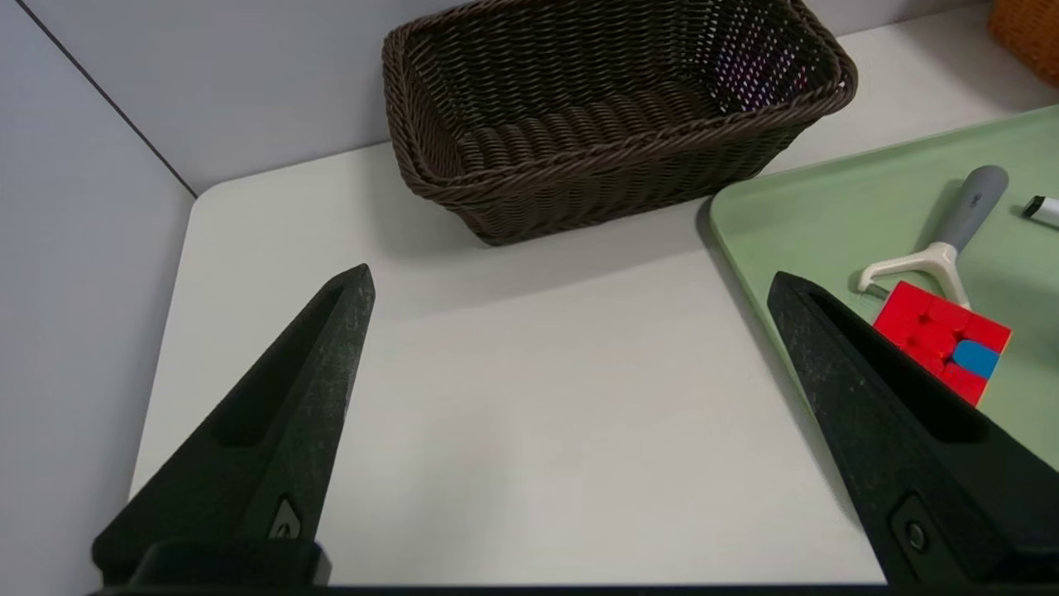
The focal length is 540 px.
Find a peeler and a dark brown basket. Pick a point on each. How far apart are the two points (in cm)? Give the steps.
Peeler: at (983, 187), depth ≈ 36.3 cm
Dark brown basket: at (586, 110), depth ≈ 48.0 cm
Offset across the image ≈ 27.7 cm
Depth offset = 48.0 − 36.3 = 11.7 cm
Total distance = √(offset across the image² + depth offset²) = √(27.7² + 11.7²) = 30.1 cm
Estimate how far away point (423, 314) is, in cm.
39.5
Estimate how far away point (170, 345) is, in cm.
40.9
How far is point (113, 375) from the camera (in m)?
0.375
